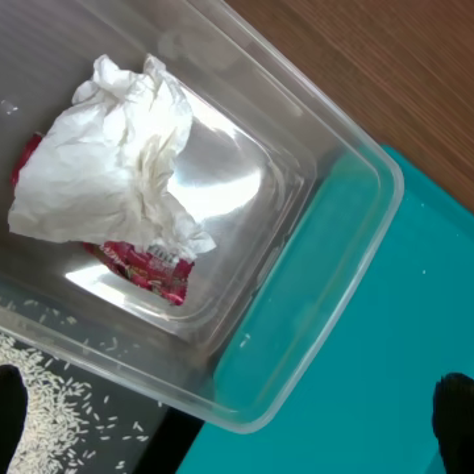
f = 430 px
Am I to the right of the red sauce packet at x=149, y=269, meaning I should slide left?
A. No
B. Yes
B. Yes

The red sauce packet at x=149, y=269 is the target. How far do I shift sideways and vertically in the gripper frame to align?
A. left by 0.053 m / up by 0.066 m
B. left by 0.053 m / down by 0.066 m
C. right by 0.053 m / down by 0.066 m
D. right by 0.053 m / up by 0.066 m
B. left by 0.053 m / down by 0.066 m

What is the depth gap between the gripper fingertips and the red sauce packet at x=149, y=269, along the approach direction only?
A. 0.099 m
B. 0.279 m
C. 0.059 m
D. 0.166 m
D. 0.166 m

